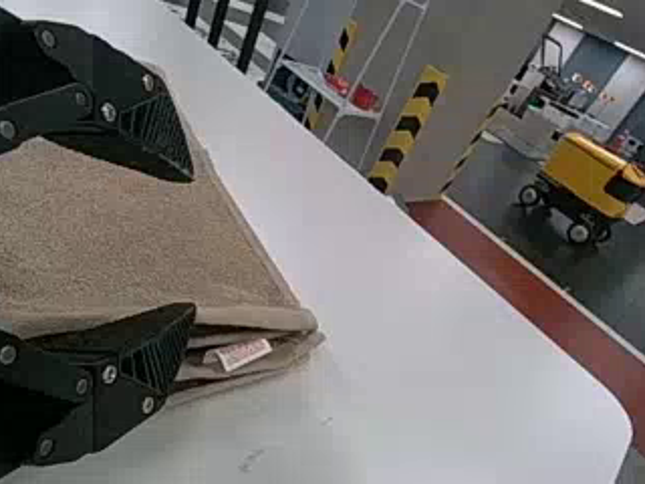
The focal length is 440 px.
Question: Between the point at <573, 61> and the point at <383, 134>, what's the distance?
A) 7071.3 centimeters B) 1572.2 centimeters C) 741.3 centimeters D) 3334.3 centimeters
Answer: C)

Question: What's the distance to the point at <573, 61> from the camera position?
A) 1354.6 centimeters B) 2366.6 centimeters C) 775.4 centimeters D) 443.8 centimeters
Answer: C)

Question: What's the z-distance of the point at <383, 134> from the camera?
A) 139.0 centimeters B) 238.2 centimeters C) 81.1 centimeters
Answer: B)

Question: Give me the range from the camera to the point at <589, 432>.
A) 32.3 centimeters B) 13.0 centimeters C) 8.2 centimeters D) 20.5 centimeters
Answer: A)

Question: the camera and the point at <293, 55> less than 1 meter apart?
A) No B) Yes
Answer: A)

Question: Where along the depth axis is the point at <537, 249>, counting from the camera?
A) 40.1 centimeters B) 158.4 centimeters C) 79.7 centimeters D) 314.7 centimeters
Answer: D)

